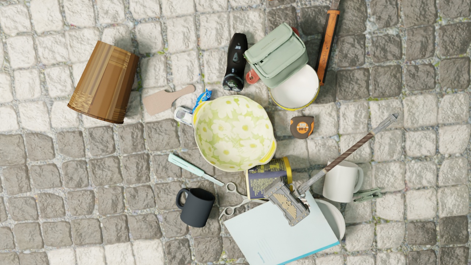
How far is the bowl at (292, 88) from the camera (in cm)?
81.8
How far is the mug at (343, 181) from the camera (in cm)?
86.4
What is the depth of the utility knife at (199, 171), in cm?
89.8
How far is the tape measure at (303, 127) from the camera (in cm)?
85.8
